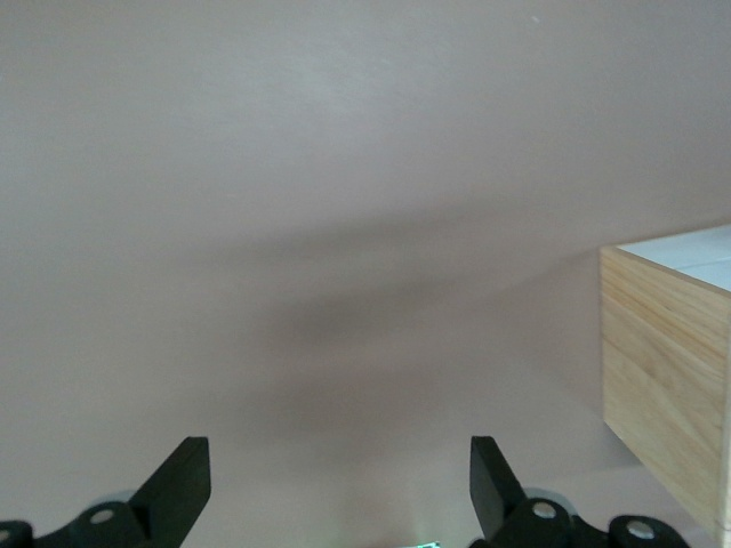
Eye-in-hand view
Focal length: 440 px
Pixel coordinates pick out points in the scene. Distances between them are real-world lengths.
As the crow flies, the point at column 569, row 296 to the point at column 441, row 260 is 6.8 in.
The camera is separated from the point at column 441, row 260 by 21.1 in.
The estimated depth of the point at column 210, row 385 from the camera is 22.4 in.
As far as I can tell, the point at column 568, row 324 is 22.5 in from the camera.
